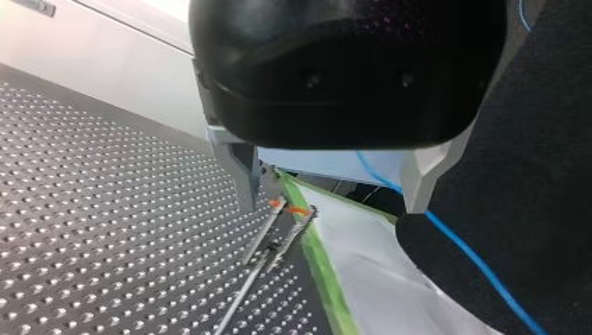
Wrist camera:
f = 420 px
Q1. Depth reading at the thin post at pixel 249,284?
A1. 33 cm.

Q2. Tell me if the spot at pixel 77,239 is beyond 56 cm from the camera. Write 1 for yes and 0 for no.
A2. 0

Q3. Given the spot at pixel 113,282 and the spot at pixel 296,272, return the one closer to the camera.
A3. The spot at pixel 113,282.

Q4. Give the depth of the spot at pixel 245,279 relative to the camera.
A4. 48 cm.

